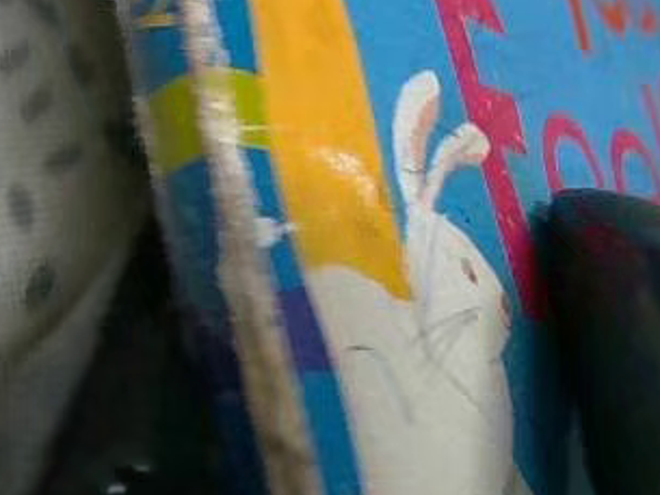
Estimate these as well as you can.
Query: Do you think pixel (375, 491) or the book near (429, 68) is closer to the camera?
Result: pixel (375, 491)
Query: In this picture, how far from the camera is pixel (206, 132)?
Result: 6.8 cm
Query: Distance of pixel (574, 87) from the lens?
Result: 12.1 cm
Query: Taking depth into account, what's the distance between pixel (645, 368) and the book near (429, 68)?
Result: 3.9 cm
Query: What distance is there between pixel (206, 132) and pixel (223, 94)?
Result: 0.4 cm
